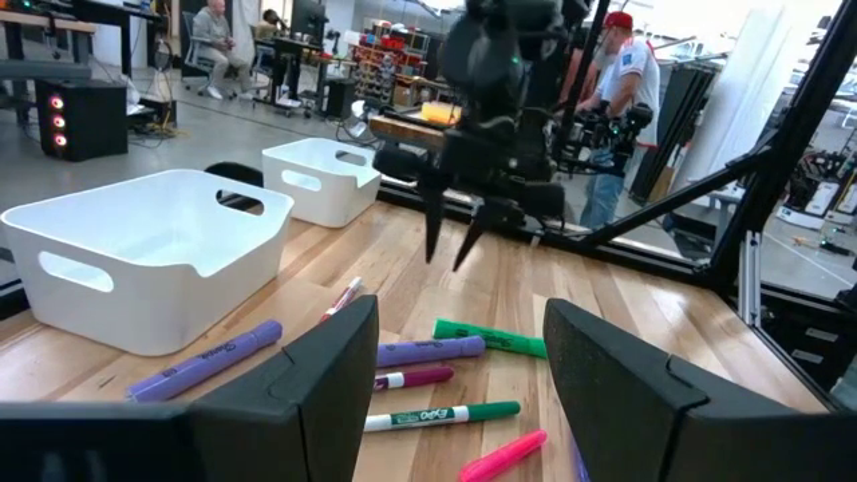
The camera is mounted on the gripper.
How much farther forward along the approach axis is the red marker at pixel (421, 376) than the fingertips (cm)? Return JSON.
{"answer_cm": 19.8}
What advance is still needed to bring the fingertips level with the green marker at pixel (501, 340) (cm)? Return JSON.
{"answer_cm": 26.9}
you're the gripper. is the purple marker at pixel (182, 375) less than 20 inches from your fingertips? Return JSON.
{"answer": true}
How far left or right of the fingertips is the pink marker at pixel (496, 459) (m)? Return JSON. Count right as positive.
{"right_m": 0.033}
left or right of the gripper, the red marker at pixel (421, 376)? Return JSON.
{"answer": "left"}
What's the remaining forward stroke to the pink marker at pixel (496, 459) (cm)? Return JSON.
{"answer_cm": 12.7}
